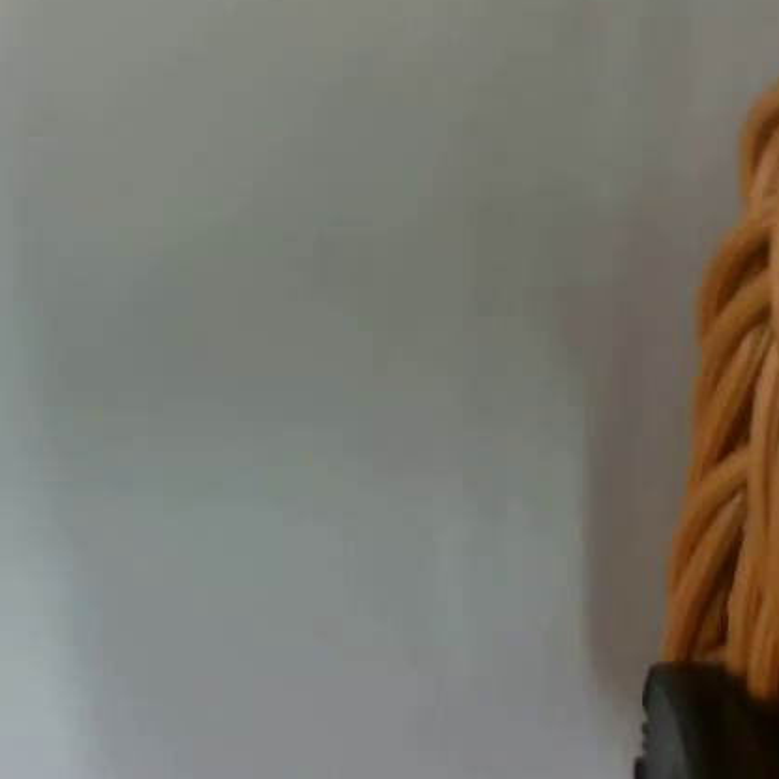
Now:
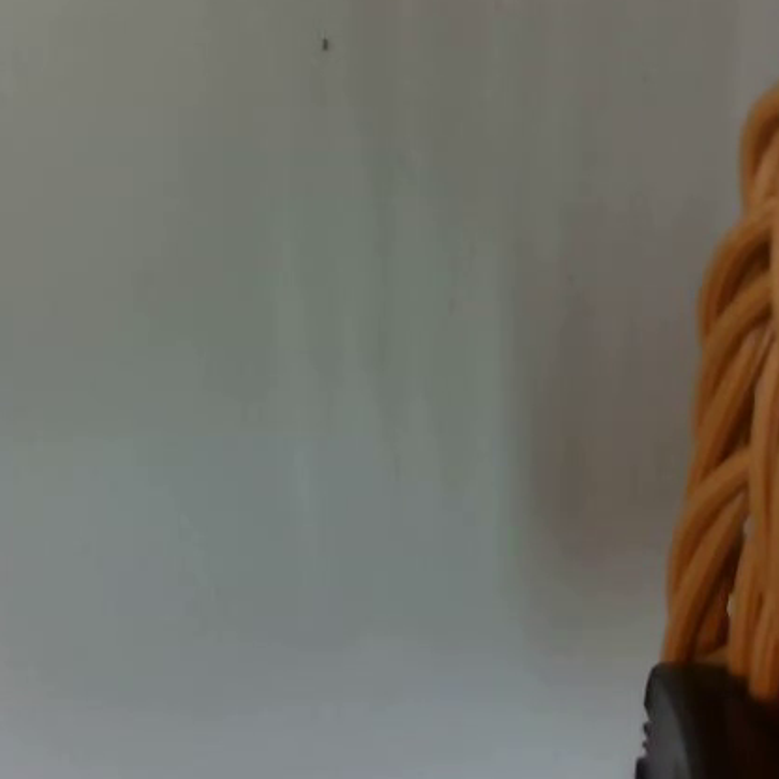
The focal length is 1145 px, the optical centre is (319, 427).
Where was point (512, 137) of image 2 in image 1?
[66, 295]
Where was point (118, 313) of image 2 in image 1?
out of view
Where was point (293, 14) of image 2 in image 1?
out of view
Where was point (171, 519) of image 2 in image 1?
out of view
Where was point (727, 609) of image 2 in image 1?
moved
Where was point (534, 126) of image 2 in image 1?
[99, 278]
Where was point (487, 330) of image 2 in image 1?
[69, 533]
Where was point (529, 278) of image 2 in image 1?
[124, 465]
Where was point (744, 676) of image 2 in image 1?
on the gripper
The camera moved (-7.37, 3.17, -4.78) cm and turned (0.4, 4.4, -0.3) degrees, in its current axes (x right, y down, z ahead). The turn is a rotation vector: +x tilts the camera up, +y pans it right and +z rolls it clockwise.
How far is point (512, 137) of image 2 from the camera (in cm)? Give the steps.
In image 1: (66, 295)
Lens distortion: small
Without the rotation = (66, 295) rotated by (-0.4, -4.4, 0.3) degrees = (-27, 299)
Disparity in x = -27 - 512 = -539 px
Pixels from centre = -27 - 319 = -346 px
Depth = (focal length × move right - pixels from centre × move ahead) / disparity = (1145 × (-7.37) - (-346) × (-4.78)) / (-539) = (-8438.65 - 1653.88) / (-539) = -10092.53 / (-539) = 18.7 cm
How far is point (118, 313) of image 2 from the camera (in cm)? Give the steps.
In image 1: out of view, so can't triangulate
Estimated depth ≈ 16.6 cm
